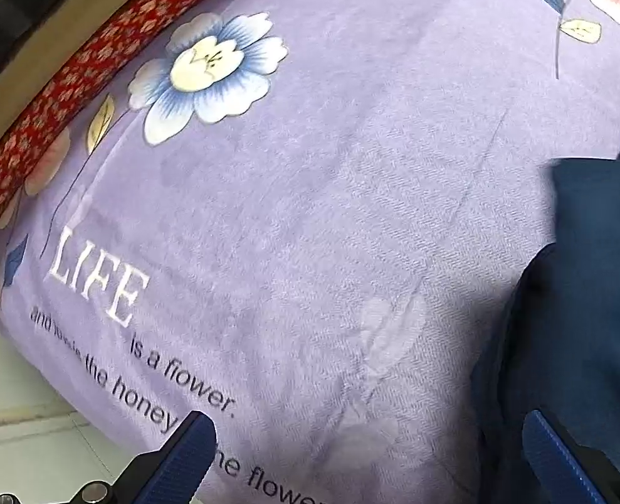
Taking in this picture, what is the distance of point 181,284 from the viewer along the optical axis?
9.56 inches

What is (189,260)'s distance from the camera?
0.246 meters

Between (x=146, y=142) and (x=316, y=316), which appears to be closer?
(x=316, y=316)

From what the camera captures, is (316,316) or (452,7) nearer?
(316,316)

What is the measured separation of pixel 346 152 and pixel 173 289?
0.142 metres

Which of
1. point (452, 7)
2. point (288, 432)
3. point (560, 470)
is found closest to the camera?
point (560, 470)

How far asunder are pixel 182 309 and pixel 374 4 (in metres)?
0.280

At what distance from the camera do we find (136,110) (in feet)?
0.959

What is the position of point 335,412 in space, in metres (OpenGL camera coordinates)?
(0.013, -0.091, -0.205)

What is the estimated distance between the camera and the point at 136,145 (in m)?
0.281

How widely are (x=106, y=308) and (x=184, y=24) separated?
0.862 ft

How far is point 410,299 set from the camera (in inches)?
8.38

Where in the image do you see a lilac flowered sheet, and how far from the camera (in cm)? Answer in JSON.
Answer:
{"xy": [346, 141], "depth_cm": 24.5}

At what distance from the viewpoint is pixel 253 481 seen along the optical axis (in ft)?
0.656

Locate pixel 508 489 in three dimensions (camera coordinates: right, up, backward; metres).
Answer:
(0.087, -0.107, -0.132)

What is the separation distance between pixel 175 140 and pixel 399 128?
0.539 ft

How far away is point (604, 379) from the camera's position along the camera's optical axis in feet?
0.405

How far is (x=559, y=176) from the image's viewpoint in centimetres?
20.8
